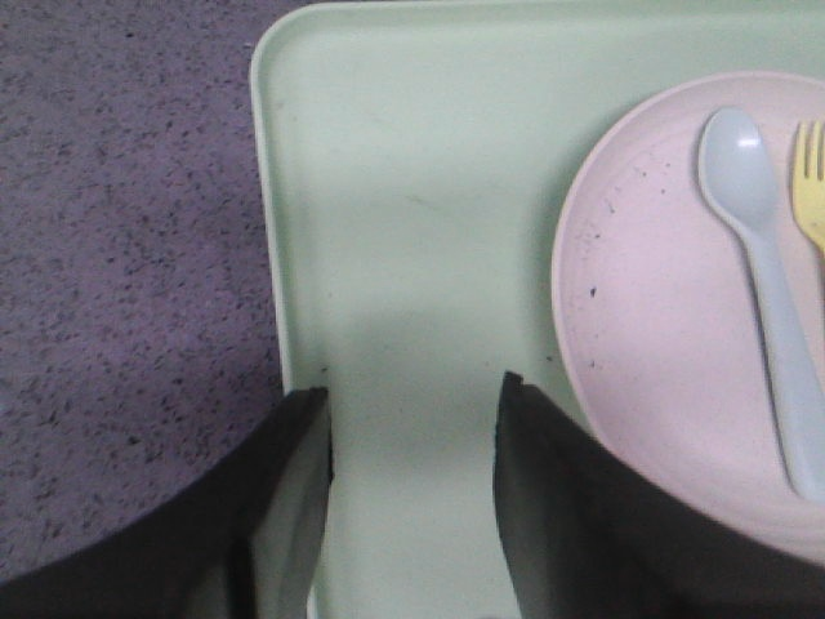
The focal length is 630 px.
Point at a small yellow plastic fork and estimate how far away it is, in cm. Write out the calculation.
Location: (806, 192)
Edge pixels: (808, 123), (808, 236)
Size in the image = 236 − 123 = 113 px
Actual size ≈ 4.7 cm
Depth = focal length × actual size / size in the image = 630 × 4.7 / 113 = 26.2 cm
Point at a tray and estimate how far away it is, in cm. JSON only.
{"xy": [428, 129], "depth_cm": 25.8}
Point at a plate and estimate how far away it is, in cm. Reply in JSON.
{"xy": [654, 306], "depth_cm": 24.5}
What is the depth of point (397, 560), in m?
0.215
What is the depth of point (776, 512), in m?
0.227
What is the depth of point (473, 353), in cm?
23.6
